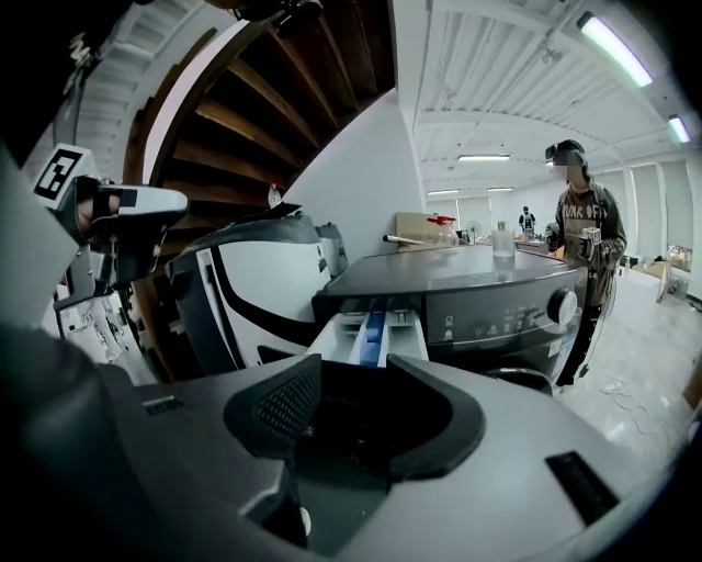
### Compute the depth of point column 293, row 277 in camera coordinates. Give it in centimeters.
50.7 cm

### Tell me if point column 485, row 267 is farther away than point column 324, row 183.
no

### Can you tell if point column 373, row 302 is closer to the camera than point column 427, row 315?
no

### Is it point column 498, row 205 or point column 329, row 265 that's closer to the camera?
point column 329, row 265

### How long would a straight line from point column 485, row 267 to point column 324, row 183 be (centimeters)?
164.2 cm

